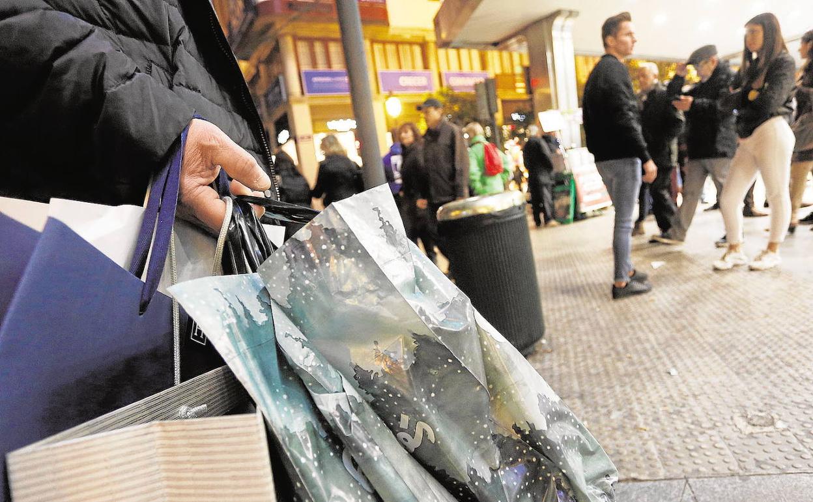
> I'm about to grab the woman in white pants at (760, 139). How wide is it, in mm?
376
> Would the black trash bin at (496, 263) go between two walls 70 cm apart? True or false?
True
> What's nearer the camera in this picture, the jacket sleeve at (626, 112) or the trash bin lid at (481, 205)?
trash bin lid
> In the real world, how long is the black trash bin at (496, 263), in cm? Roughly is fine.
86
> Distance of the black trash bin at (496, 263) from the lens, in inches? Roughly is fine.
113
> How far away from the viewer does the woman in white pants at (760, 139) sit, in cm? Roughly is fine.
363
